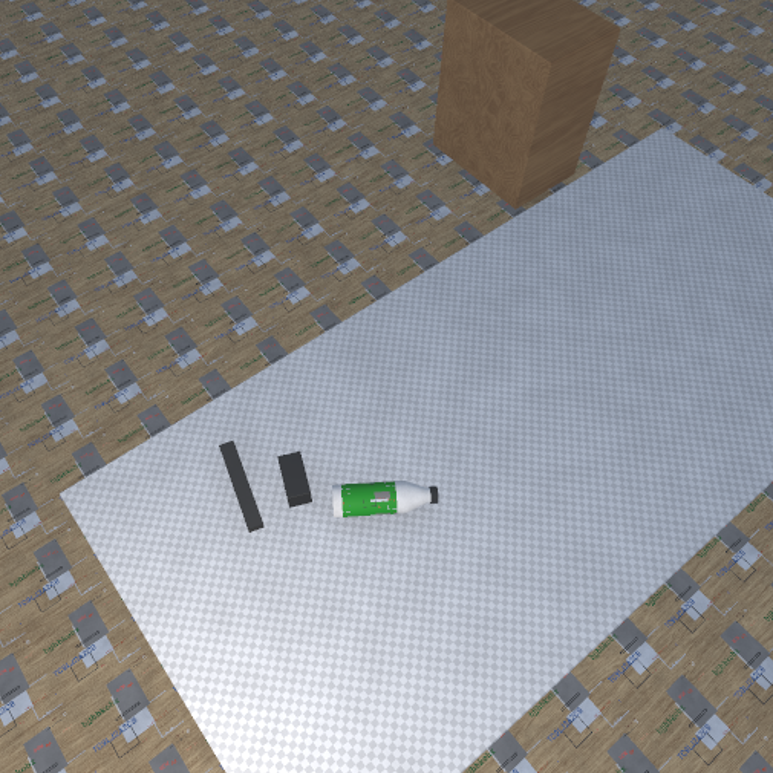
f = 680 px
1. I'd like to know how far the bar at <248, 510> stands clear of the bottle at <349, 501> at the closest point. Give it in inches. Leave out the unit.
4.7
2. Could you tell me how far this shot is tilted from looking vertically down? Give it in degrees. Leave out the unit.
33
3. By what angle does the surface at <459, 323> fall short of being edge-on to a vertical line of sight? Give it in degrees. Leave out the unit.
90
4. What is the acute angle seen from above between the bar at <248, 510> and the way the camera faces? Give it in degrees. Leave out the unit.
26
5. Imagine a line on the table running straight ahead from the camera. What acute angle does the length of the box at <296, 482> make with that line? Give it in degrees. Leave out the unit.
19
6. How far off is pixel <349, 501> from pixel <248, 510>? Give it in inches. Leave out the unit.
7.0
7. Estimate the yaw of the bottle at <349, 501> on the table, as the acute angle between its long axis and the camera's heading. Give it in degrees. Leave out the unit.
83
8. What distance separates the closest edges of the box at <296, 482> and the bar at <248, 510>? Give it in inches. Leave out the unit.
2.0
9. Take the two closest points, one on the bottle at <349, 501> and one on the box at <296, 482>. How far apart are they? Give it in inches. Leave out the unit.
1.5
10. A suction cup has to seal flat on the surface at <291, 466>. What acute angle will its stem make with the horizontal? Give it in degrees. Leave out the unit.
90
